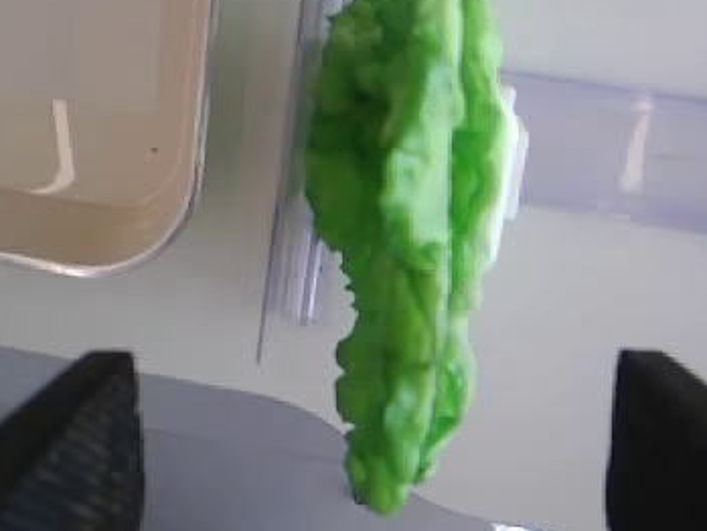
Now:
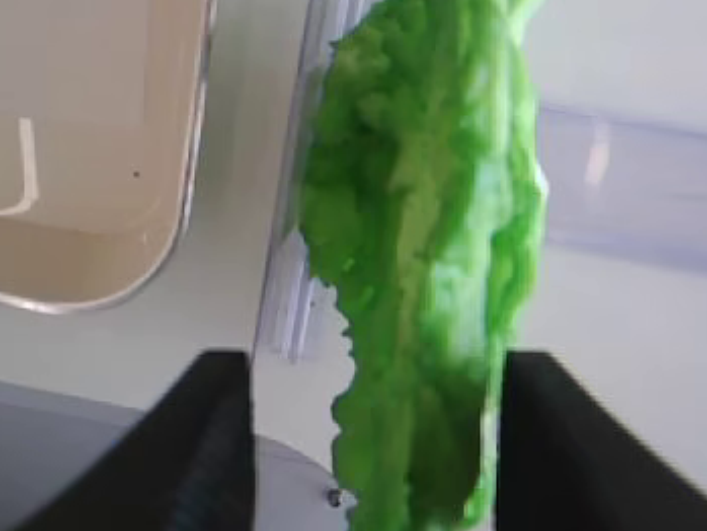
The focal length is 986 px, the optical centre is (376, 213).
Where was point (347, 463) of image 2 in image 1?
[349, 398]
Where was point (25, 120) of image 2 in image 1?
[58, 103]
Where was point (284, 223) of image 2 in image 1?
[288, 189]
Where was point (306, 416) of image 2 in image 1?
[317, 377]
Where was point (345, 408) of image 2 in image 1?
[347, 350]
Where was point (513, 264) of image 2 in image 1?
[478, 176]
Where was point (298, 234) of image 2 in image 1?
[304, 199]
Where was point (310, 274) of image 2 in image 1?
[317, 239]
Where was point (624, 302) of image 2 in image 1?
[614, 260]
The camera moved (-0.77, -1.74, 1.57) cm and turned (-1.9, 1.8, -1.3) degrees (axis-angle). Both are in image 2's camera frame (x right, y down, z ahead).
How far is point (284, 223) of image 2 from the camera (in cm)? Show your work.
Same point in image 1: (288, 189)
Lens distortion: small
With the camera's turn undone = (288, 189) rotated by (1.9, -1.8, 1.3) degrees = (257, 154)
Disparity in y = 154 − 223 = -69 px
Pixels from centre = 154 − 213 = -59 px
Depth = (focal length × move down − pixels from centre × move ahead) / disparity = (986 × (-1.74) − (-59) × 1.57) / (-69) = (-1715.64 − (-92.63)) / (-69) = -1623.01 / (-69) = 23.5 cm
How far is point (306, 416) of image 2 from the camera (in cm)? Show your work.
Same point in image 1: (317, 377)
Lens distortion: small
With the camera's turn undone = (317, 377) rotated by (1.9, -1.8, 1.3) degrees = (283, 342)
Disparity in y = 342 − 416 = -74 px
Pixels from centre = 342 − 213 = 129 px
Depth = (focal length × move down − pixels from centre × move ahead) / disparity = (986 × (-1.74) − 129 × 1.57) / (-74) = (-1715.64 − 202.53) / (-74) = -1918.17 / (-74) = 25.9 cm
